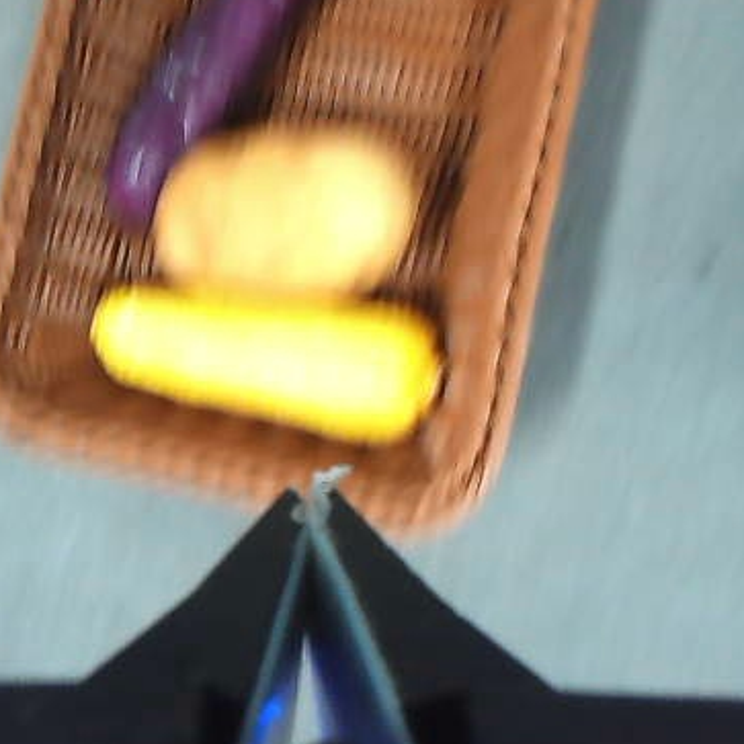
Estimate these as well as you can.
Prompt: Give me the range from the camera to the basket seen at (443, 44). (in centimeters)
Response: 37.1

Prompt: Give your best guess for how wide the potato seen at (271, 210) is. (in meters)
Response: 0.059

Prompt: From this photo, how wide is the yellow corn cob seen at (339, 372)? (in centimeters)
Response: 4.2

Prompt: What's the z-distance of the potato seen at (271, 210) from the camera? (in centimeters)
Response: 30.9

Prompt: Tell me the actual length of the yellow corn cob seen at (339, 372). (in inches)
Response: 5.0

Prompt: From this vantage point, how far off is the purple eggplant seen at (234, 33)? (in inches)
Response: 13.3

